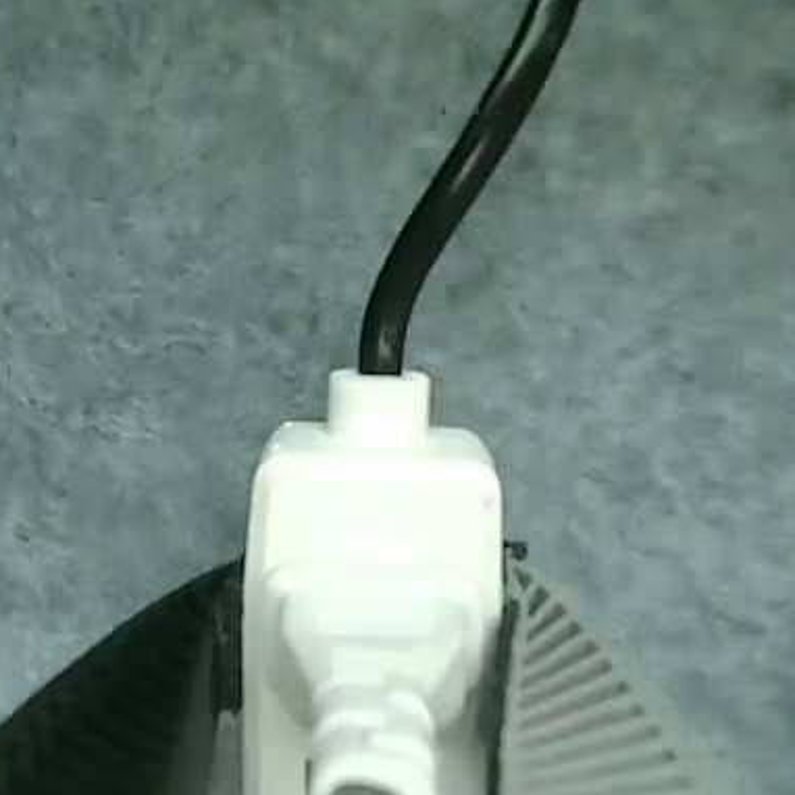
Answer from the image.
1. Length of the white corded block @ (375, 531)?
0.045 m
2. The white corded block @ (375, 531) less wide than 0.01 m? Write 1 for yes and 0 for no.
0
